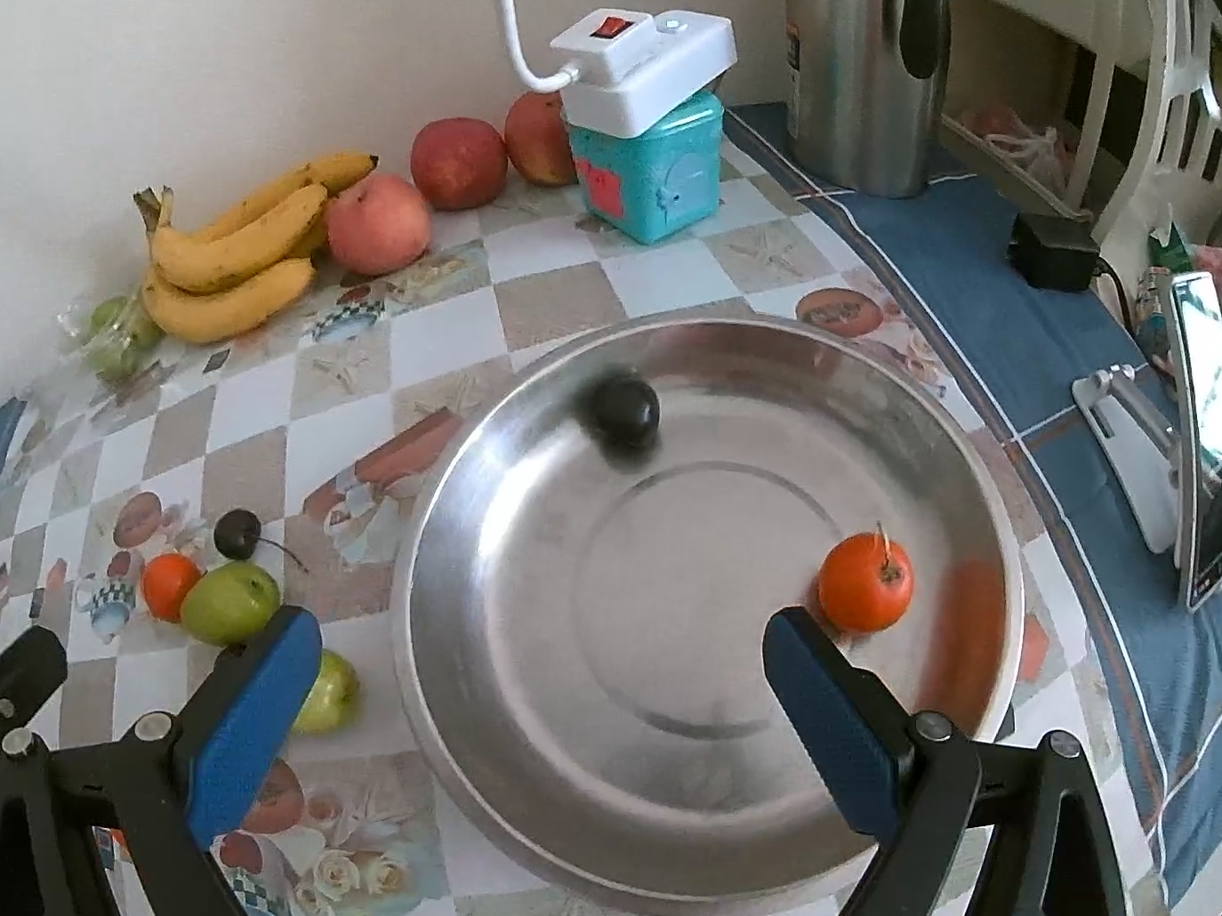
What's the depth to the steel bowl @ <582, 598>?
Maybe 20.8 centimeters.
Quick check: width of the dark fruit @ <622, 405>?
That'd be about 3.1 centimeters.
